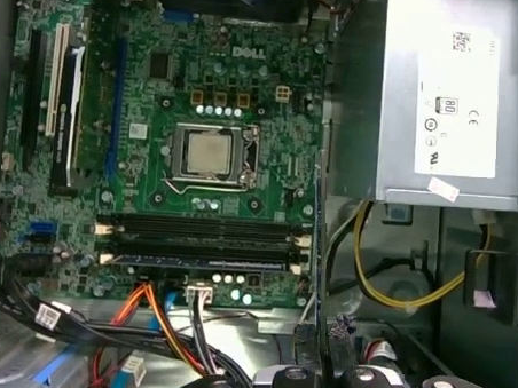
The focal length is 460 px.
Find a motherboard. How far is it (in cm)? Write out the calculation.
Position in the image: (163, 135)
Opposite edges: (7, 121), (319, 149)
Size in pixels = √((319 - 7)² + (149 - 121)²) = 313 px
Real size ≈ 24.1 cm
Depth = focal length · real size / size in pixels = 460 · 24.1 / 313 = 35.4 cm
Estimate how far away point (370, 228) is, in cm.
38.1
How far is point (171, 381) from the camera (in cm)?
33.8
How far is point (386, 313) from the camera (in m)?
0.378
